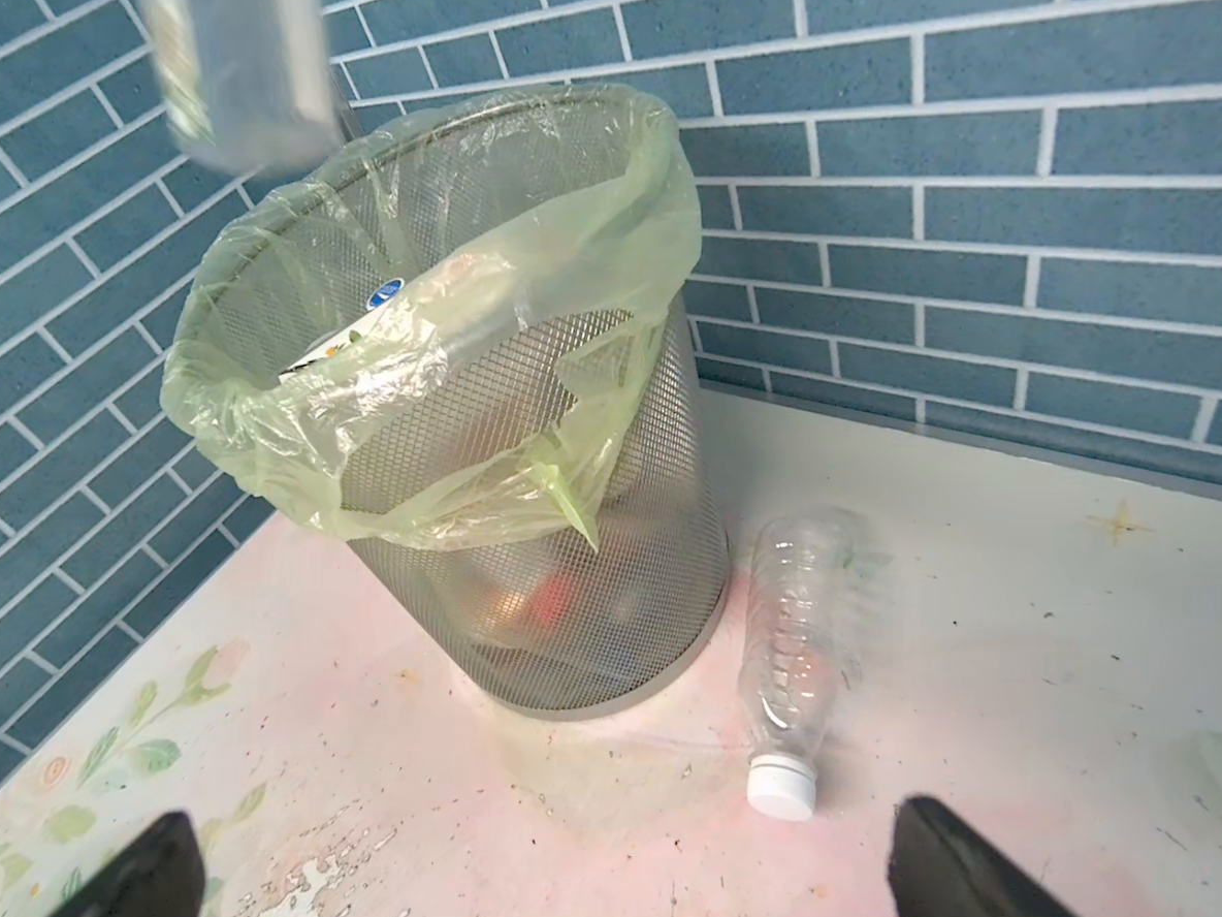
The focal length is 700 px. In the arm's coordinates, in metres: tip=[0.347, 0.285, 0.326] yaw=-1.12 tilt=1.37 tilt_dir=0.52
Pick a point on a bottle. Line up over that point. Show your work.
Bottle: at (800, 595)
Where the gripper would land: below the picture
Gap right in the picture ≈ 0.079 m
Gap up in the picture ≈ 0.254 m
Picture right, in the arm's axes = (cos(yaw), sin(yaw)) = (cos(-1.12), sin(-1.12)) = (0.436, -0.900)
Picture up, in the arm's axes = (-sin(yaw), cos(yaw)) = (0.900, 0.436)
Move = gap right · picture right + gap up · picture up = 0.079 · (0.436, -0.900) + 0.254 · (0.900, 0.436) = (0.263, 0.040) m
Goal = tip + move = (0.347, 0.285) + (0.263, 0.040) = (0.610, 0.325) m
Length of the move = √(0.263² + 0.040²) = 0.266 m
Lined up before moving (within 0.02 m)? 0.266 ≥ 0.02, so no
